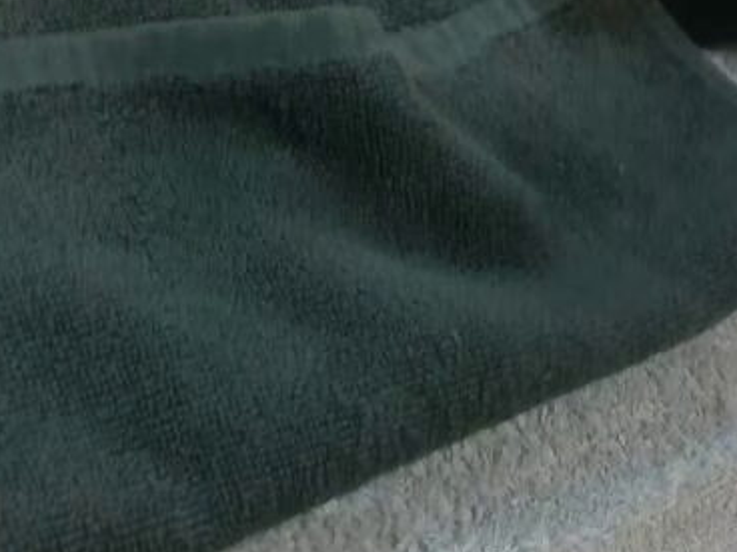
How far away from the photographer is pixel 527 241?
1.011 ft

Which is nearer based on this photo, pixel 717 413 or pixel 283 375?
pixel 283 375

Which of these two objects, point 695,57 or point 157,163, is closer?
point 157,163

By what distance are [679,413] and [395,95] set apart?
0.371ft

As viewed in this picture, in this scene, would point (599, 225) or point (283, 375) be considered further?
point (599, 225)

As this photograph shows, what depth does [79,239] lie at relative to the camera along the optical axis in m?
0.257

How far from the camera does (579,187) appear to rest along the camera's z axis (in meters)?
0.326

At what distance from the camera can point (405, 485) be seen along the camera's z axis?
278mm

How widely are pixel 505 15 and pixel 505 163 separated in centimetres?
4.7

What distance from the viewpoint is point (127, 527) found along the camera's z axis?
235mm

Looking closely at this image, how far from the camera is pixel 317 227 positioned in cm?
28.4

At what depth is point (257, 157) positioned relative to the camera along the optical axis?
0.284 m

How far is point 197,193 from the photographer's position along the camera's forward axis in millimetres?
275

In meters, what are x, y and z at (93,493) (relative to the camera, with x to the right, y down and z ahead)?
(-0.052, 0.042, 0.234)

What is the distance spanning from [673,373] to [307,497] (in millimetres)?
118

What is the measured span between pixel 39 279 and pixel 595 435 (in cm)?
14.2

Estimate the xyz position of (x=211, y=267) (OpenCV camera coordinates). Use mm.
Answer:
(-34, -2, 269)
